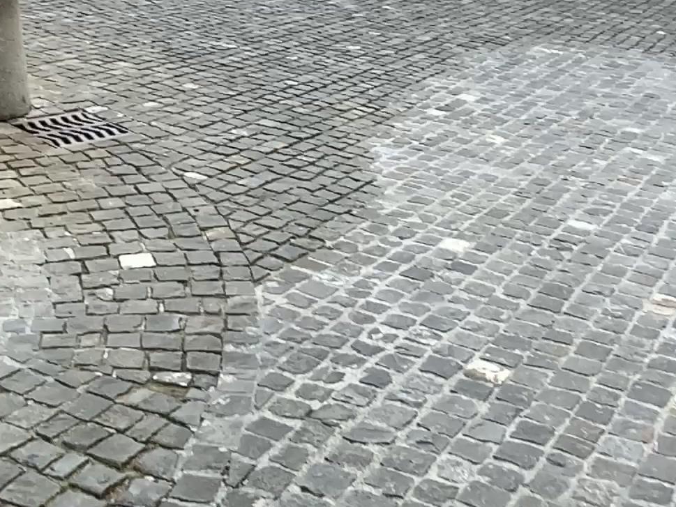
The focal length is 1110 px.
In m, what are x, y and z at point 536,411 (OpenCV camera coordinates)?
(0.52, 0.42, 2.97)

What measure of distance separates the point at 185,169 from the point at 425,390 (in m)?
2.01

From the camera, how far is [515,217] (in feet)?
14.5

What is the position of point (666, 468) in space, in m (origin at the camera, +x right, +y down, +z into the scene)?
(0.80, 0.52, 2.75)

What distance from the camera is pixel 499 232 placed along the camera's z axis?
424 cm

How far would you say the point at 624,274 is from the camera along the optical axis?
13.0ft

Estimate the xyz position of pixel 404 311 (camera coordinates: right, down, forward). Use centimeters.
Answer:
(21, 18, 350)

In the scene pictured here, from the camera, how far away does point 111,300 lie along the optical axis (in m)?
3.42

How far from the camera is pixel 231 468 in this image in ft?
8.57

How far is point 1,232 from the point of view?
3.90 meters

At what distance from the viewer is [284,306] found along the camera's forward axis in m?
3.47

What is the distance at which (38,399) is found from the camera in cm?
284

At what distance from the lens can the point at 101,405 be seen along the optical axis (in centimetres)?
283
